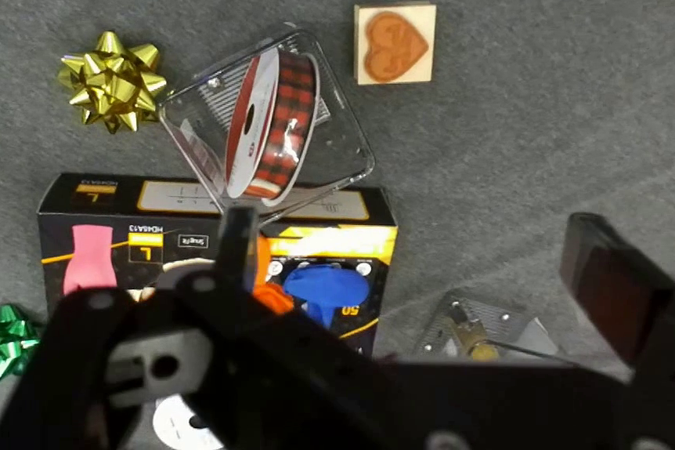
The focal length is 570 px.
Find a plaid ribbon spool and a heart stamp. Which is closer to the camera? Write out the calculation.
Plaid ribbon spool: pixel (276, 99), depth: about 30.7 cm
Heart stamp: pixel (398, 45), depth: about 37.6 cm
Depths: 30.7 < 37.6
Answer: plaid ribbon spool
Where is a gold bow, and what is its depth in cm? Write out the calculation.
Position in the image: (110, 76)
Opposite edges: (71, 104), (157, 63)
Size in pixels = sqrt((157 - 71)^2 + (104 - 63)^2) = 95 px
Real size: about 6.1 cm
Distance from the camera = focal length * real size / size in pixels = 570 * 6.1 / 95 = 36.6 cm
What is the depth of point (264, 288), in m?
0.402
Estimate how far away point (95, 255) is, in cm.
38.2
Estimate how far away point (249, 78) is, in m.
0.372
